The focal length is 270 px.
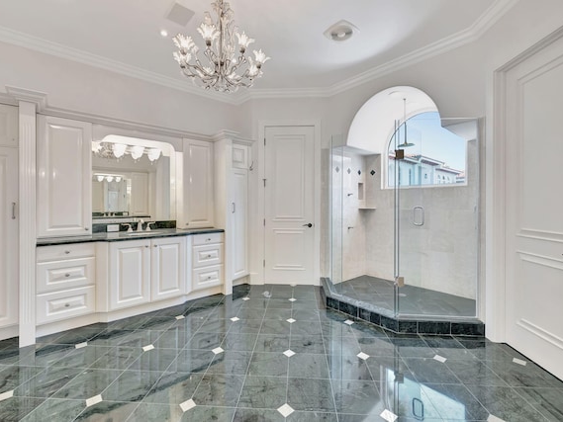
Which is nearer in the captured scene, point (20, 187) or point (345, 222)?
point (20, 187)

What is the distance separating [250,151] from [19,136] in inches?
99.5

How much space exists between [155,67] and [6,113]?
1.58 m

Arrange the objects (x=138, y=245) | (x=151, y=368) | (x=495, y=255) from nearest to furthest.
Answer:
(x=151, y=368) → (x=495, y=255) → (x=138, y=245)

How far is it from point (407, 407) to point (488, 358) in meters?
1.00

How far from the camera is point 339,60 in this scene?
3.22 metres

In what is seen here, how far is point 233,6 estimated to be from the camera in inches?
92.0

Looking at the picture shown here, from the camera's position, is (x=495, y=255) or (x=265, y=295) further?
(x=265, y=295)

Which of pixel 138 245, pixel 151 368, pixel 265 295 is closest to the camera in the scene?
pixel 151 368

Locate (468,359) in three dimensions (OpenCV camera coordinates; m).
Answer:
(1.46, 1.16, 2.11)

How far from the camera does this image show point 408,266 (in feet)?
10.7

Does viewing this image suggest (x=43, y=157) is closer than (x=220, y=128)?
Yes

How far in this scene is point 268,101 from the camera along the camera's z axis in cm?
403

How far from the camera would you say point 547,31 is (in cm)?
189

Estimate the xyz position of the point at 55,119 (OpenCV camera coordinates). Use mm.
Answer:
(-2253, -921, 2697)

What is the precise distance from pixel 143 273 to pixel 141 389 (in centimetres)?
147

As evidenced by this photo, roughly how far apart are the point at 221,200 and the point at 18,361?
2.46m

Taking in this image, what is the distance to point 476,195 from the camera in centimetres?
262

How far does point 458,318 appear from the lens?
256 centimetres

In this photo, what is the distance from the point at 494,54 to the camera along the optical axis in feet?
7.80

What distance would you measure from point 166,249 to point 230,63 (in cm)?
215

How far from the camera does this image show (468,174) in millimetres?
2988

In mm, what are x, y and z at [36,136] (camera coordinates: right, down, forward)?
(-2294, -696, 2526)
